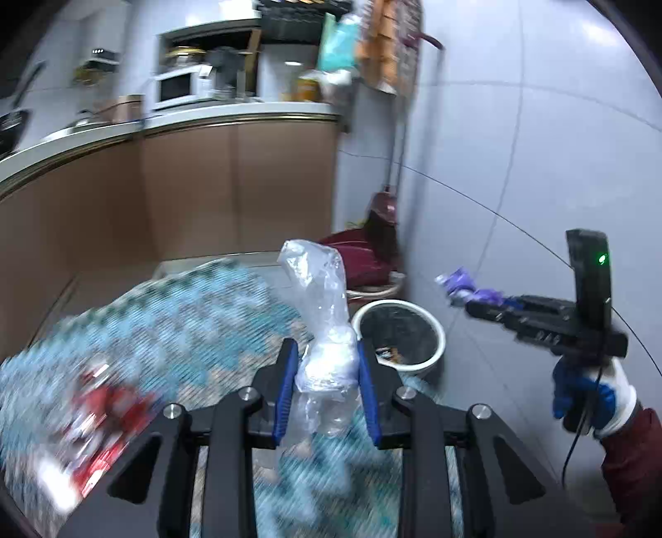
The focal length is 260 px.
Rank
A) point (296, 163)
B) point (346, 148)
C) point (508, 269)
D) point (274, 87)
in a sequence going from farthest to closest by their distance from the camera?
point (274, 87) → point (296, 163) → point (346, 148) → point (508, 269)

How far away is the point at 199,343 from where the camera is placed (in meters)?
0.30

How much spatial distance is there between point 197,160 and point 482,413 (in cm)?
117.0

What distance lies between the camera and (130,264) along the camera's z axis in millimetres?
802

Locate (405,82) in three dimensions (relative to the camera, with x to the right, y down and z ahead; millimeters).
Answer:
(230, -578, 558)

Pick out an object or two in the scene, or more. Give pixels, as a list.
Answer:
- clear plastic bag [321,315]

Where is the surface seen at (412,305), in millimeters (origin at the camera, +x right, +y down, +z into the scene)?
(246, 78, 706)

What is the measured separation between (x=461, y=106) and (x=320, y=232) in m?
0.90

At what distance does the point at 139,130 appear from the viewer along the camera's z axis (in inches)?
28.05

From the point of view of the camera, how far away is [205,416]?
0.222 feet

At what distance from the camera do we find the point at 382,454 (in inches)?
7.88

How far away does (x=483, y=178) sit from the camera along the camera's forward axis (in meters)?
0.47

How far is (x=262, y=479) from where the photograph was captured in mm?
171

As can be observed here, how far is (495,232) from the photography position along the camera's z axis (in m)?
0.46

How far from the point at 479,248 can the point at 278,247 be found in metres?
0.95

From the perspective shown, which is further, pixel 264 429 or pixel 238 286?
pixel 238 286

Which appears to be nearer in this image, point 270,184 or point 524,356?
point 524,356

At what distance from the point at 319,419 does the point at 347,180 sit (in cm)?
99.4
